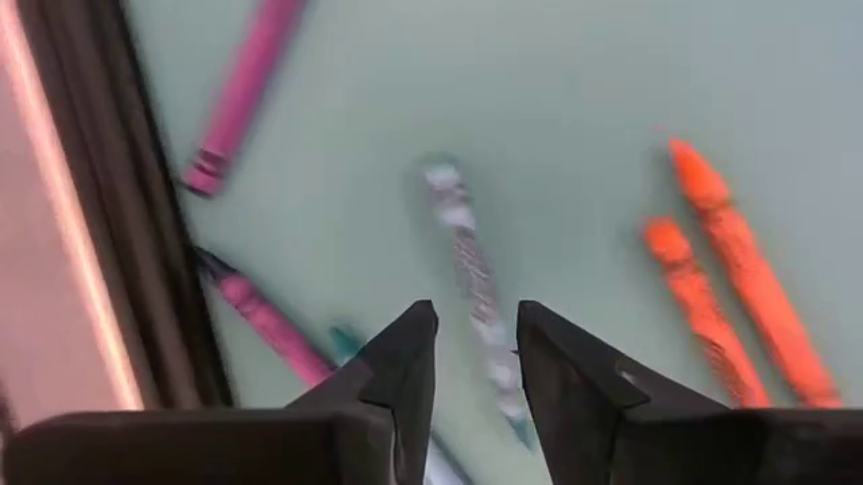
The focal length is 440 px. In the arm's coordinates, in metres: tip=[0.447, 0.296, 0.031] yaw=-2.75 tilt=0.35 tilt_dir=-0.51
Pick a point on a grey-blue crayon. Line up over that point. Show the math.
Grey-blue crayon: at (471, 275)
Going straight down, the gripper lands at: (481, 311)
Gap right in the image ≈ -0.003 m
Gap up in the image ≈ 0.011 m
Image right, in the arm's axes = (cos(yaw), sin(yaw)) = (cos(-2.75), sin(-2.75)) = (-0.924, -0.382)
Image up, in the arm's axes = (-sin(yaw), cos(yaw)) = (0.382, -0.924)
Move = gap right × image right + gap up × image up = -0.003 × (-0.924, -0.382) + 0.011 × (0.382, -0.924) = (0.007, -0.009) m
Target = tip + move = (0.447, 0.296) + (0.007, -0.009) = (0.454, 0.287) m
Length of the move = √(0.007² + (-0.009)²) = 0.011 m
Lined up already (within 0.02 m)? 0.011 < 0.02, so yes
